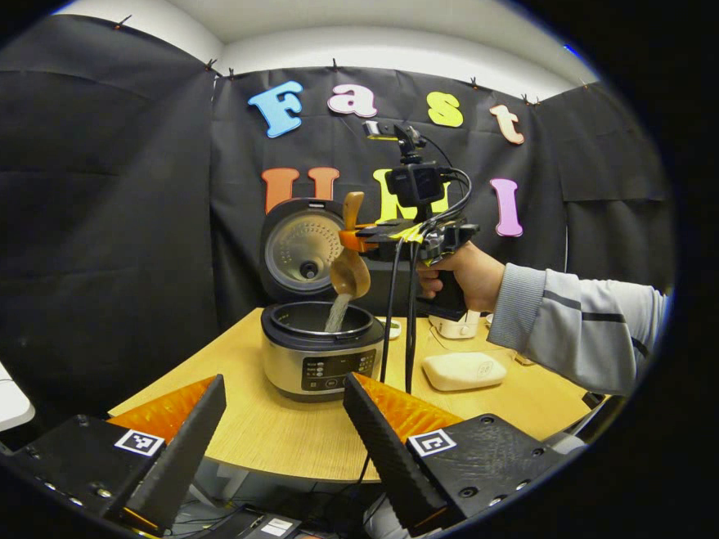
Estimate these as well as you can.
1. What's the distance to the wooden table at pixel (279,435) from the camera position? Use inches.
11.7 inches.
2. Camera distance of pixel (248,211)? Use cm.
96.4 centimetres.
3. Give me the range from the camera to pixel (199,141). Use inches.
32.2 inches.
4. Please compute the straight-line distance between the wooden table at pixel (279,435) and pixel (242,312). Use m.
0.825 metres.
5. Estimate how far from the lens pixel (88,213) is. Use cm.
42.5 centimetres.
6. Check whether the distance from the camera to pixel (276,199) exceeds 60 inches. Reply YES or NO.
NO.
